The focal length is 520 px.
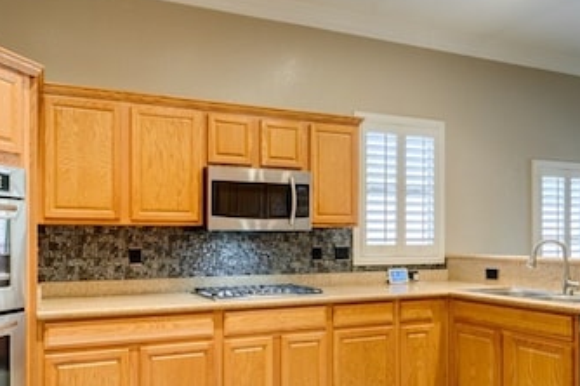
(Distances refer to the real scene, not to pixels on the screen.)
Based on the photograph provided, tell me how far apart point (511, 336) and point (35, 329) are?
2860 mm

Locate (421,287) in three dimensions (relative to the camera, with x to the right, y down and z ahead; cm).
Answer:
(100, 75, 406)

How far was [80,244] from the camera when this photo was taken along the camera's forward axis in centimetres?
321

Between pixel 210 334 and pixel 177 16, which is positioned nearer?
pixel 210 334

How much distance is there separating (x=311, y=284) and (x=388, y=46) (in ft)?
7.10

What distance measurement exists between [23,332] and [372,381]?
2237 mm

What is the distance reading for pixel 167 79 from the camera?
368 cm

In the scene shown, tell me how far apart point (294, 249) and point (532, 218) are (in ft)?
8.69

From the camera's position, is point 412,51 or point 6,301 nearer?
point 6,301

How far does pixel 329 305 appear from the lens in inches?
132

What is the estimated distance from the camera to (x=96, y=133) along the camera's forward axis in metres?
3.03

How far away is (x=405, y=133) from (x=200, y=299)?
2472 mm

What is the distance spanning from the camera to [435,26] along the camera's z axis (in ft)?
15.6

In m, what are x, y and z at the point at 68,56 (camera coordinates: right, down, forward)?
(-1.48, -0.90, 3.37)

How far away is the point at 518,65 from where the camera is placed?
538 cm

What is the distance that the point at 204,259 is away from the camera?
3612 millimetres

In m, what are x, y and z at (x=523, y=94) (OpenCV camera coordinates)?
(2.26, -0.94, 5.41)

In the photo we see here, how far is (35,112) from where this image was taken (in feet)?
8.71

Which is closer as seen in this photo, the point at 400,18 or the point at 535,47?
the point at 400,18

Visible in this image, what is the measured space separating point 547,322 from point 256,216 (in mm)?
1879

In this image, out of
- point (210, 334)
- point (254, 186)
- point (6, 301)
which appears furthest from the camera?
point (254, 186)

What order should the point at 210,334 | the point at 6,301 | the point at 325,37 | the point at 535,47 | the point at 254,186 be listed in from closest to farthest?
the point at 6,301
the point at 210,334
the point at 254,186
the point at 325,37
the point at 535,47

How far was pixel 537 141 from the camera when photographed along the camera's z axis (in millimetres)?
5445
